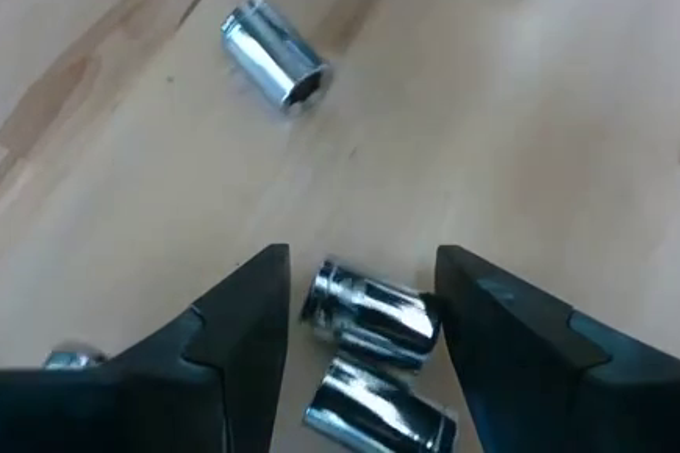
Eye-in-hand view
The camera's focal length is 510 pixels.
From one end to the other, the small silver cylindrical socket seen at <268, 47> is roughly 1 inch.
